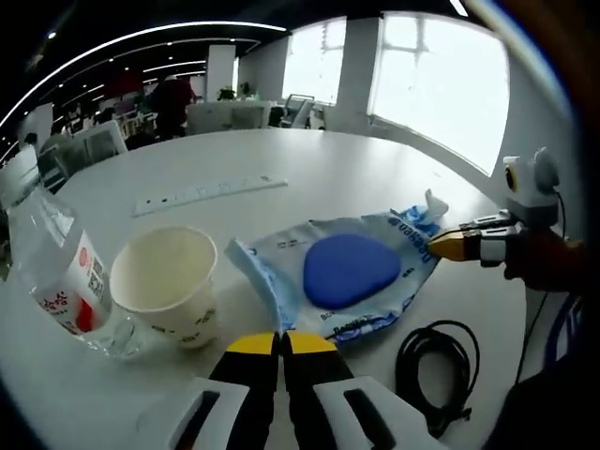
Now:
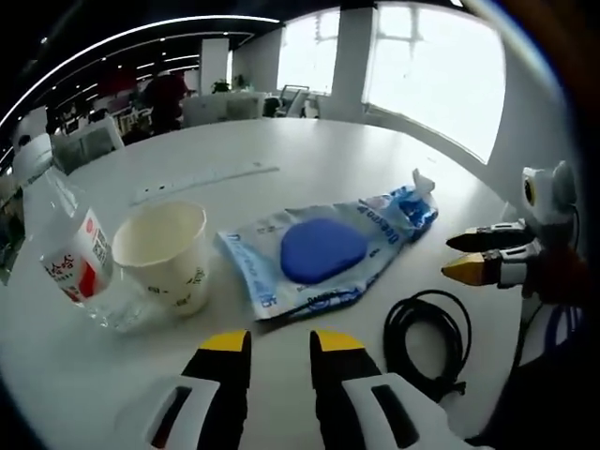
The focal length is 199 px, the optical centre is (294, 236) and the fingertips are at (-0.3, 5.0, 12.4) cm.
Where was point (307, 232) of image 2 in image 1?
[332, 249]
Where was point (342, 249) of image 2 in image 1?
[373, 268]
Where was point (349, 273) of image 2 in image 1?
[381, 295]
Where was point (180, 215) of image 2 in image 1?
[185, 246]
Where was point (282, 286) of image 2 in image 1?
[304, 313]
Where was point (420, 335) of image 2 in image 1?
[432, 365]
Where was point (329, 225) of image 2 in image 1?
[357, 240]
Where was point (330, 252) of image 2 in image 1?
[359, 272]
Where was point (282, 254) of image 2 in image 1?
[305, 274]
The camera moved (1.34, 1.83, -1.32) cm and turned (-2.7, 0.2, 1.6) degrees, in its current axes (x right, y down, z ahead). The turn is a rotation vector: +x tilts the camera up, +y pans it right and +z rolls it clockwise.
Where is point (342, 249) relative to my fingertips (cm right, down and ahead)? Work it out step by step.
In image 1: (373, 268)
Lens distortion: too large to triangulate
Depth ≈ 19.8 cm
Right of the camera ≈ 4.9 cm
Down from the camera ≈ 1.4 cm
Offset = (right, down, depth) − fingertips = (4.9, 1.4, 19.8) − (-0.3, 5.0, 12.4) = (5.2, -3.6, 7.4) cm
Between the fingers? no
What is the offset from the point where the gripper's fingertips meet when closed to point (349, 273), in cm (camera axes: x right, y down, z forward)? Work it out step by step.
In image 1: (381, 295)
Lens distortion: too large to triangulate
Depth ≈ 18.6 cm
Right of the camera ≈ 5.3 cm
Down from the camera ≈ 3.6 cm
Offset = (right, down, depth) − fingertips = (5.3, 3.6, 18.6) − (-0.3, 5.0, 12.4) = (5.6, -1.4, 6.2) cm
Between the fingers? no
